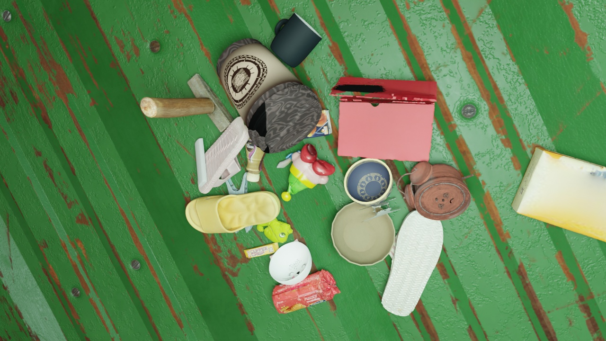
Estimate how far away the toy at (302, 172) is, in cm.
105.5
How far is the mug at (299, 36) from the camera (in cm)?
100.9
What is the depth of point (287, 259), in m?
1.074
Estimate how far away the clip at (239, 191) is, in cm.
113.6
